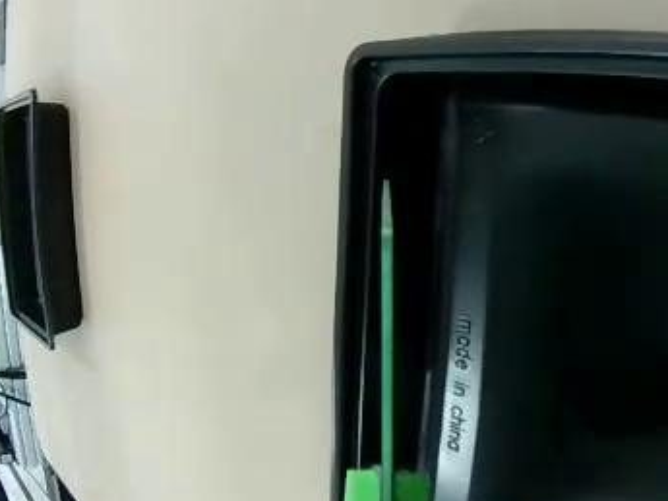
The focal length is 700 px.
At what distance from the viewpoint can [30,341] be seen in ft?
2.212

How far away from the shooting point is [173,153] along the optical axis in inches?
13.57

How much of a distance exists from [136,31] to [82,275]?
0.657ft

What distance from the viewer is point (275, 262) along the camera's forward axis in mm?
281

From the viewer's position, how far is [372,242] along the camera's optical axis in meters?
0.190

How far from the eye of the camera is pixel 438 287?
20.7 centimetres

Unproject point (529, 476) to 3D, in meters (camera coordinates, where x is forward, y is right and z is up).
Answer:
(0.189, 0.057, -0.065)

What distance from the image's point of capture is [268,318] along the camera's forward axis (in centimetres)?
29.0

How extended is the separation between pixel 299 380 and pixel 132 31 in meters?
0.227

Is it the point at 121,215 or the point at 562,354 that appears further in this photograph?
the point at 121,215

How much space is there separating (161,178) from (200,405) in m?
0.121

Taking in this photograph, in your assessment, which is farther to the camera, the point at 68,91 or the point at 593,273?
the point at 68,91

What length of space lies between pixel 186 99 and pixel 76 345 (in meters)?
0.284

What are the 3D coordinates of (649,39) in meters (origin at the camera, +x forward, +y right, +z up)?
(0.119, 0.059, 0.042)

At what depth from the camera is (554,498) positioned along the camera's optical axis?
0.182 metres

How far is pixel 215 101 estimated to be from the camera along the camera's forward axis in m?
0.305

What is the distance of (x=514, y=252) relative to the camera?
186 millimetres

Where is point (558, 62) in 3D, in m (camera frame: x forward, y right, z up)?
(0.138, 0.047, 0.040)

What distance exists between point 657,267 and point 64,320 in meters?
0.439

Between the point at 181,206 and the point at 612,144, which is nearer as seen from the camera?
the point at 612,144

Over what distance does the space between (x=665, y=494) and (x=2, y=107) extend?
55.6 centimetres

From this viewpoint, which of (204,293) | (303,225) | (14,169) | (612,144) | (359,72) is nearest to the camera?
(612,144)

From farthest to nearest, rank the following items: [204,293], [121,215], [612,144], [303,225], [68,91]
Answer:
[68,91] → [121,215] → [204,293] → [303,225] → [612,144]
